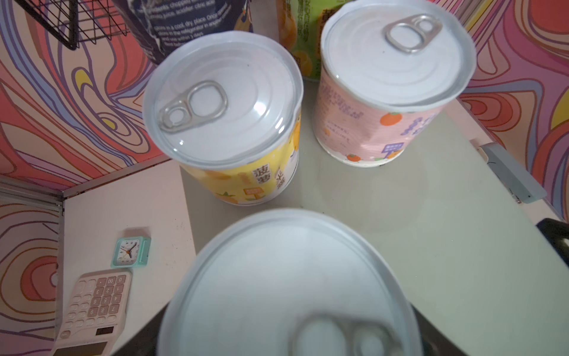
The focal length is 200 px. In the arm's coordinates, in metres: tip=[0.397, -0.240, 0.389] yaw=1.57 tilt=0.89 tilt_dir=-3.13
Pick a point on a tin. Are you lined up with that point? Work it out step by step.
Tin: pixel (400, 53)
Going straight down, the gripper lands at: (285, 285)
Offset right in the picture ≈ 0.060 m
Offset up in the picture ≈ 0.102 m
Picture right, in the arm's axes = (cos(yaw), sin(yaw)) = (cos(1.57), sin(1.57)) = (0.001, 1.000)
Picture up, in the arm's axes = (-sin(yaw), cos(yaw)) = (-1.000, 0.001)
Move = offset right × picture right + offset up × picture up = 0.060 × (0.001, 1.000) + 0.102 × (-1.000, 0.001) = (-0.102, 0.060) m
New position = tip + move = (0.397, -0.240) + (-0.102, 0.060) = (0.295, -0.180) m
Distance to move = √((-0.102)² + 0.060²) = 0.118 m
Lined up (within 0.02 m)? 0.118 ≥ 0.02, so no
